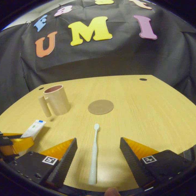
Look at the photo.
Q: Depth comparison between the cup at (57, 100) and the toothpaste at (33, 129): which is farther?
A: the cup
Q: What's the camera depth reading for the round brown coaster at (100, 106)?
A: 11.4 inches
Q: Which is further into the scene, the spot at pixel (95, 62) or the pale toothbrush at (94, 154)?
A: the spot at pixel (95, 62)
Q: Between the spot at pixel (58, 90) and the spot at pixel (131, 73), what's closest to the camera?
A: the spot at pixel (58, 90)
Q: Tell me: the spot at pixel (32, 117) or the spot at pixel (141, 111), which is nearer the camera?
A: the spot at pixel (141, 111)
Q: Is the spot at pixel (141, 110) more than 20 inches from where the picture was taken? (Y/N)
A: N
Q: please estimate depth for the spot at pixel (126, 120)
A: 8.5 inches
